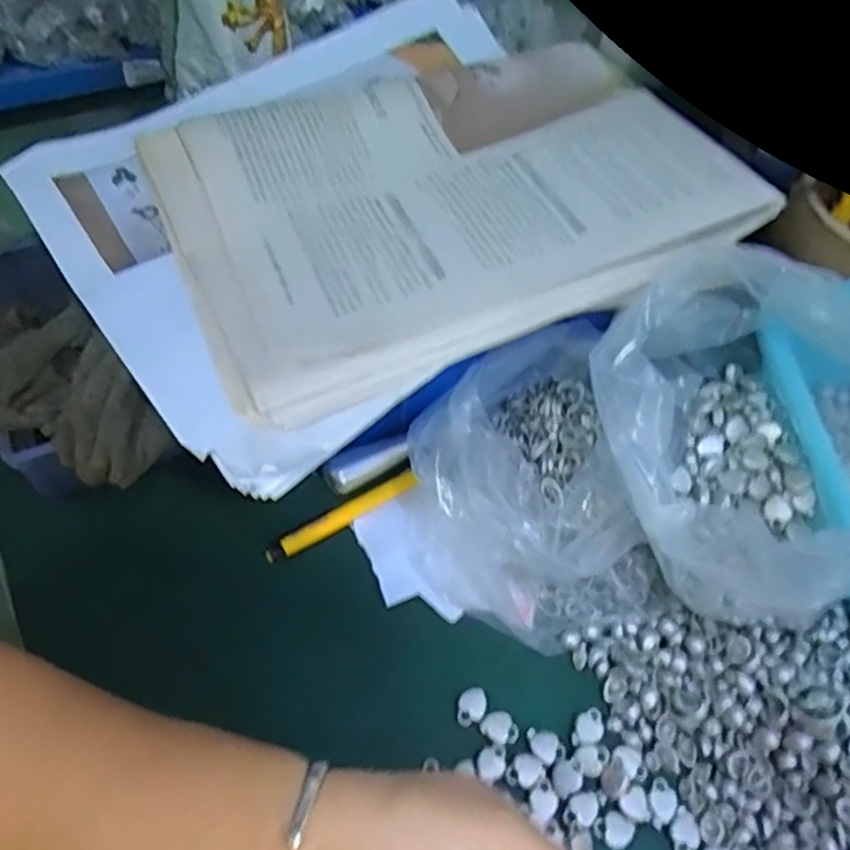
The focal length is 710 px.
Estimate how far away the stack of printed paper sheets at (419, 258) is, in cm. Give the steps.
Endpoints: (222, 384), (770, 184)
True size ≈ 30.1 cm
Apparent size = √((770 - 222)² + (384 - 184)²) = 583 px
Distance = focal length · true size / apparent size = 710 · 30.1 / 583 = 36.7 cm
